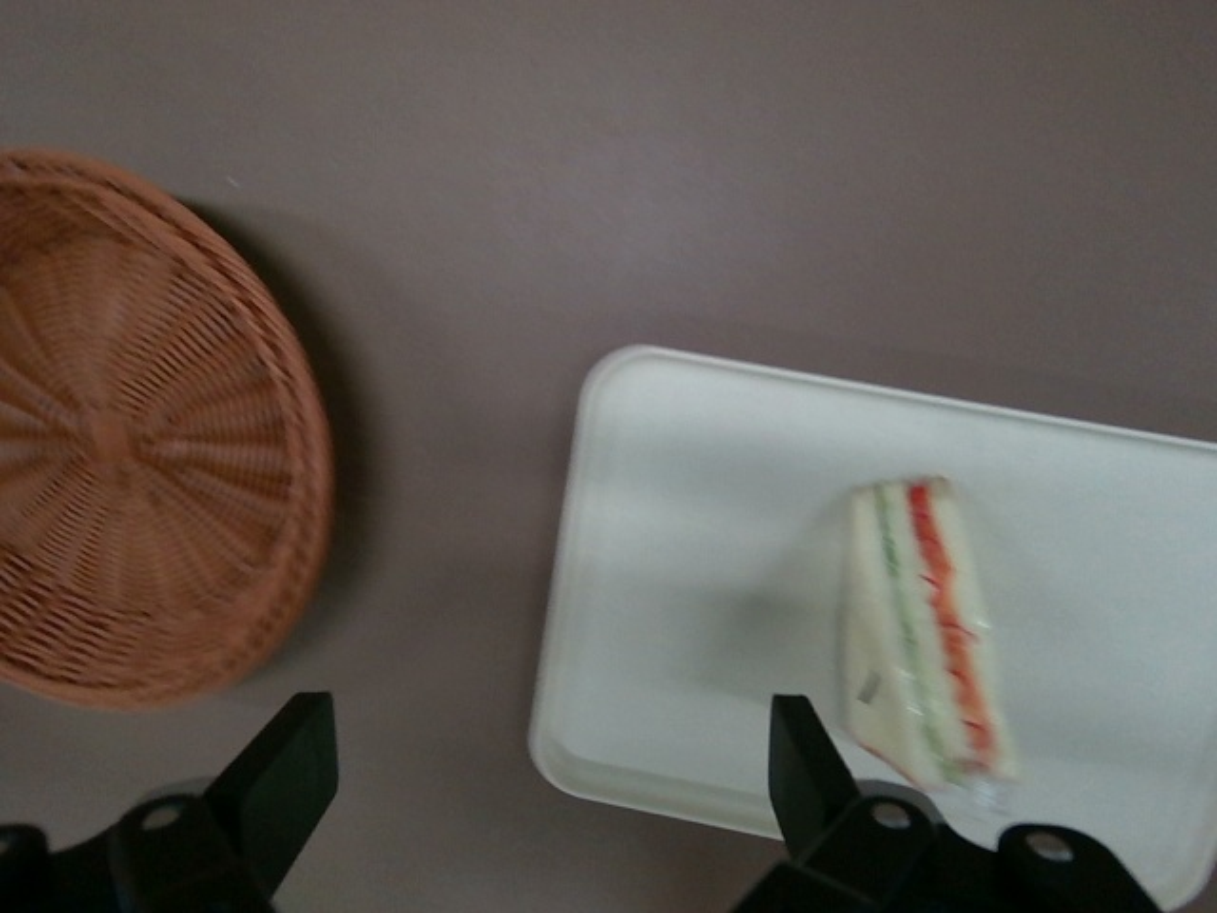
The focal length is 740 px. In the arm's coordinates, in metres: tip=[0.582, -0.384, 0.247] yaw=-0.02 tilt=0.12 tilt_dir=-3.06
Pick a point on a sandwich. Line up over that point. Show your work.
Sandwich: pixel (921, 638)
Where the gripper would land: (643, 483)
Error right in the image ~ 0.126 m
Error up in the image ~ -0.049 m
Image right, in the arm's axes = (cos(yaw), sin(yaw)) = (cos(-0.02), sin(-0.02)) = (1.000, -0.020)
Image up, in the arm's axes = (-sin(yaw), cos(yaw)) = (0.020, 1.000)
Move = error right * image right + error up * image up = 0.126 * (1.000, -0.020) + (-0.049) * (0.020, 1.000) = (0.125, -0.052) m
New position = tip + move = (0.582, -0.384) + (0.125, -0.052) = (0.707, -0.436) m
Length of the move = sqrt(0.125**2 + (-0.052)**2) = 0.135 m
Lined up to begin with (within 0.02 m)? 0.135 >= 0.02, so no
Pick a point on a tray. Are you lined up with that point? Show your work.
Tray: pixel (685, 552)
Where the gripper would land: (643, 483)
Error right in the image ~ 0.024 m
Error up in the image ~ -0.039 m
Image right, in the arm's axes = (cos(yaw), sin(yaw)) = (cos(-0.02), sin(-0.02)) = (1.000, -0.020)
Image up, in the arm's axes = (-sin(yaw), cos(yaw)) = (0.020, 1.000)
Move = error right * image right + error up * image up = 0.024 * (1.000, -0.020) + (-0.039) * (0.020, 1.000) = (0.023, -0.039) m
New position = tip + move = (0.582, -0.384) + (0.023, -0.039) = (0.605, -0.423) m
Length of the move = sqrt(0.023**2 + (-0.039)**2) = 0.045 m
Lined up (within 0.02 m)? 0.045 >= 0.02, so no
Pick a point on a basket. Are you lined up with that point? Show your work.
Basket: pixel (135, 438)
Where the gripper would land: (643, 483)
Error right in the image ~ -0.291 m
Error up in the image ~ 0.023 m
Image right, in the arm's axes = (cos(yaw), sin(yaw)) = (cos(-0.02), sin(-0.02)) = (1.000, -0.020)
Image up, in the arm's axes = (-sin(yaw), cos(yaw)) = (0.020, 1.000)
Move = error right * image right + error up * image up = -0.291 * (1.000, -0.020) + 0.023 * (0.020, 1.000) = (-0.291, 0.029) m
New position = tip + move = (0.582, -0.384) + (-0.291, 0.029) = (0.291, -0.355) m
Length of the move = sqrt((-0.291)**2 + 0.029**2) = 0.292 m
Lined up (within 0.02 m)? 0.292 >= 0.02, so no
